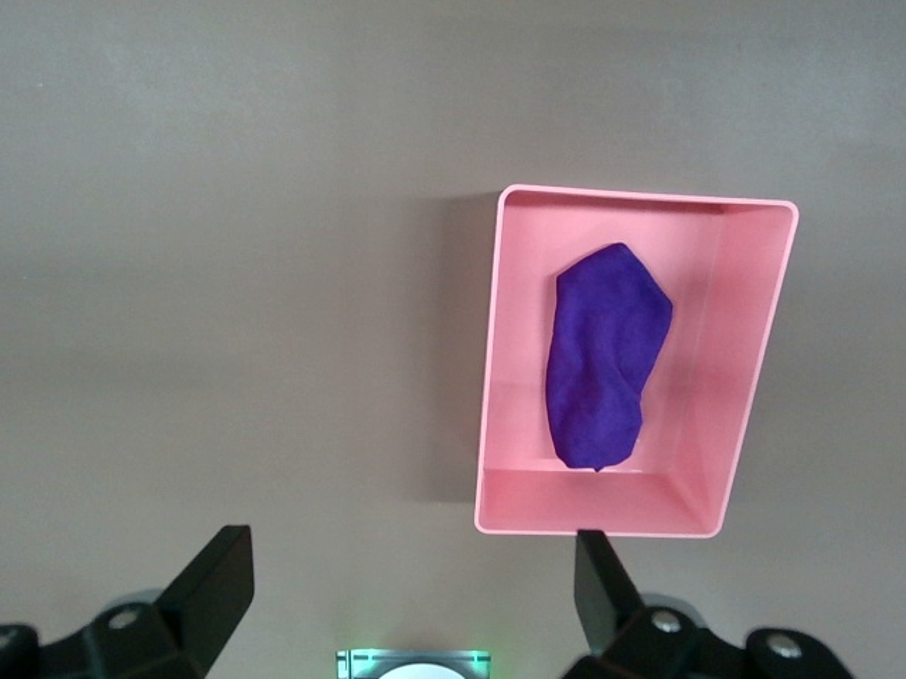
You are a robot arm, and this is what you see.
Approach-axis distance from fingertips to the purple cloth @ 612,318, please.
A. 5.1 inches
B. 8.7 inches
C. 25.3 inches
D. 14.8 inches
D
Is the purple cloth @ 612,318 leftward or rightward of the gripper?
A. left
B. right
B
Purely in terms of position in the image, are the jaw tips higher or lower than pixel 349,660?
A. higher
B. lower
A
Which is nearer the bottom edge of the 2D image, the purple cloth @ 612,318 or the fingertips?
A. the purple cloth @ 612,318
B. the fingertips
B
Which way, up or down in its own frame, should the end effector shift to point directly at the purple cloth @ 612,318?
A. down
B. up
B
